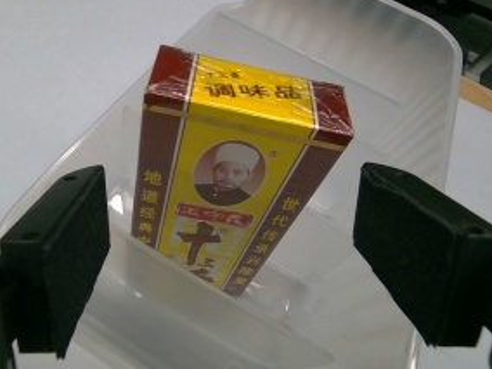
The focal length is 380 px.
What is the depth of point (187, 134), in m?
0.114
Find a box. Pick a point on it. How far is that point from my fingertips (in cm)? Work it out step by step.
Where the fingertips would meet: pixel (230, 182), depth ≈ 11.2 cm
Box: pixel (248, 130), depth ≈ 11.1 cm
Forward = object depth − fingertip depth = 11.1 − 11.2 = -0.1 cm
Right of the fingertips ≈ 0.5 cm
Down from the fingertips ≈ -1.5 cm
Straight-line distance = √(forward² + right² + down²) = √((-0.1)² + 0.5² + (-1.5)²) = 1.6 cm
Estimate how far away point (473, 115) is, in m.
0.330
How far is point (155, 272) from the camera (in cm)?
15.6
